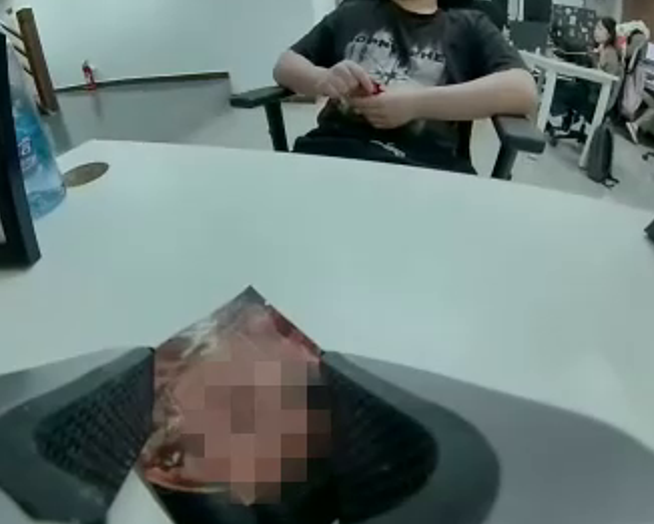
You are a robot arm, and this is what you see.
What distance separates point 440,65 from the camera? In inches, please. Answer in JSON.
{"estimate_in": 24.7}
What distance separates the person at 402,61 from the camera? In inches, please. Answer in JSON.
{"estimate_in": 25.2}
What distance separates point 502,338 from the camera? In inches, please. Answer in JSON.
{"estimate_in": 5.6}
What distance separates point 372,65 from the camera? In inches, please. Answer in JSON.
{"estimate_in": 25.8}
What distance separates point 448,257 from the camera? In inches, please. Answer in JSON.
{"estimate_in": 7.1}
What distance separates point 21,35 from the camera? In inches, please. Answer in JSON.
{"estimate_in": 62.3}
